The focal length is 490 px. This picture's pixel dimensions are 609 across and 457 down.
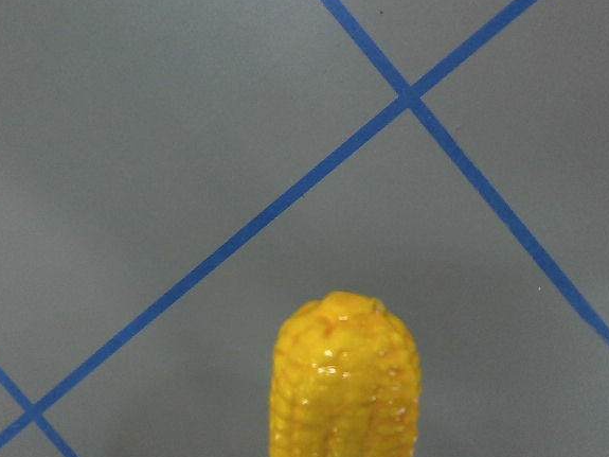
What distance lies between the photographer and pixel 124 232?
374mm

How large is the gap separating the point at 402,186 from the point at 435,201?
2.6 centimetres

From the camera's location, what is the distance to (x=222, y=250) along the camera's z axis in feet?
1.209

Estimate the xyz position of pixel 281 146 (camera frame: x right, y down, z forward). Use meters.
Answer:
(-0.017, -0.059, 0.355)

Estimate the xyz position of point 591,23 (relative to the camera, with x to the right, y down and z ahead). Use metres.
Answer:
(0.189, -0.135, 0.325)

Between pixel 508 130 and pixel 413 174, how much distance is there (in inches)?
2.75

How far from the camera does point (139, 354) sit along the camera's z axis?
1.266 feet

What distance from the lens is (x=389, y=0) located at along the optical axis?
1.098 feet

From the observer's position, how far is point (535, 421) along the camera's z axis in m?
0.363

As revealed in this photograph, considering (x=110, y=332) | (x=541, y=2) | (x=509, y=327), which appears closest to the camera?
(x=541, y=2)

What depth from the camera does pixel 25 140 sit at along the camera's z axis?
0.372 metres

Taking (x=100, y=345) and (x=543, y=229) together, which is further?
(x=100, y=345)

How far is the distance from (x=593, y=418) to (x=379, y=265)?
0.189m

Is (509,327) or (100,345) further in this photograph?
(100,345)

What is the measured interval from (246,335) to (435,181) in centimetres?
18.2

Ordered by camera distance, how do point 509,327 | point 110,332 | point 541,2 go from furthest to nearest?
point 110,332 → point 509,327 → point 541,2

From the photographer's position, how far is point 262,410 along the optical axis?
0.382 metres

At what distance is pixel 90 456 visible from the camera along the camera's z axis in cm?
40.2

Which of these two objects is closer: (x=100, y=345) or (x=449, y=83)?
(x=449, y=83)

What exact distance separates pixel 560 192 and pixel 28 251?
1.317 feet

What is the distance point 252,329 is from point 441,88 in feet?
0.729

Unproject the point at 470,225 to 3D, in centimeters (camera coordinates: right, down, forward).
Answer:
(11.8, -0.2, 35.0)

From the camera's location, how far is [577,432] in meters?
0.361
